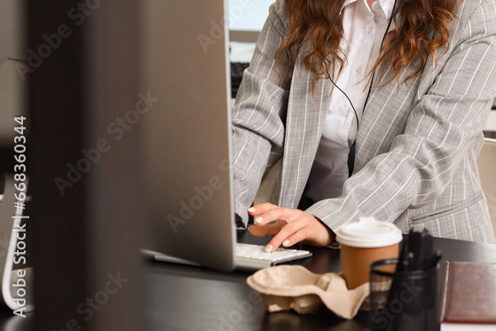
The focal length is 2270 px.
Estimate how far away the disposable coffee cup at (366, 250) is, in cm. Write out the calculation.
Opposite edges: (363, 216), (362, 284)
True span ≈ 12.7 cm
Span in the image = √((363 − 362)² + (284 − 216)²) = 68 px
Depth = focal length × true span / span in the image = 2270 × 12.7 / 68 = 424.0 cm
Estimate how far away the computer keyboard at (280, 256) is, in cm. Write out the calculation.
Opposite edges: (235, 247), (311, 255)
True span ≈ 15.5 cm
Span in the image = √((311 − 235)² + (255 − 247)²) = 76 px
Depth = focal length × true span / span in the image = 2270 × 15.5 / 76 = 463.0 cm
